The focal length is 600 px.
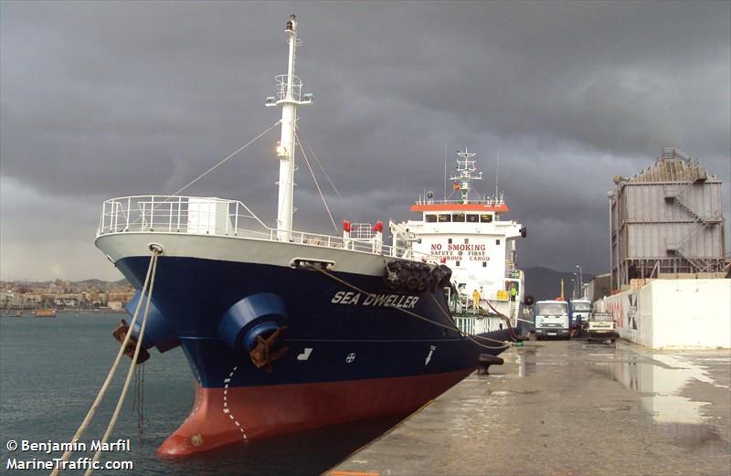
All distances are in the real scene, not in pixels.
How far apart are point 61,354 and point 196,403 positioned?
4345cm

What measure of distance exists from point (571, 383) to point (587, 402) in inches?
115

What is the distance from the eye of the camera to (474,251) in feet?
88.1

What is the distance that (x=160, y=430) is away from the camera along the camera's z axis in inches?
632

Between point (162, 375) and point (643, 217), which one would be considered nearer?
point (162, 375)

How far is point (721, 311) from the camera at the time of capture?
77.8 feet

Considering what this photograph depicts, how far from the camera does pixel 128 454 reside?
43.5ft

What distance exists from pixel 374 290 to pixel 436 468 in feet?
23.1

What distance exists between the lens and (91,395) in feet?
80.1

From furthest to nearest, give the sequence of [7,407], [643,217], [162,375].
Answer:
[643,217], [162,375], [7,407]

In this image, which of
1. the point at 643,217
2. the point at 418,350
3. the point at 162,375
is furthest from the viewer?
the point at 643,217

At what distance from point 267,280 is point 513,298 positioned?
17573 mm

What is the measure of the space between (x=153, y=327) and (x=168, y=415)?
668cm

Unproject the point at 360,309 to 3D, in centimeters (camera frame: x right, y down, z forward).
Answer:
(-11, 158, 1333)

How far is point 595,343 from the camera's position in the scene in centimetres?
3059

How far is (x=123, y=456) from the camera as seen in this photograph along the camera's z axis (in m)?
13.2

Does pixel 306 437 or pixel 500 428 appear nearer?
pixel 500 428

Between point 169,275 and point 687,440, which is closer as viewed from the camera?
point 687,440

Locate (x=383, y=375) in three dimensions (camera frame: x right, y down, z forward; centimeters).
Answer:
(43, 329, 1444)

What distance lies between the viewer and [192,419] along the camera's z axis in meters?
12.0

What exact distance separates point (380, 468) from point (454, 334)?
1117cm

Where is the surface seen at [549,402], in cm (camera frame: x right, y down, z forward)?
(338, 302, 1102)

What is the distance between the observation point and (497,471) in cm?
648
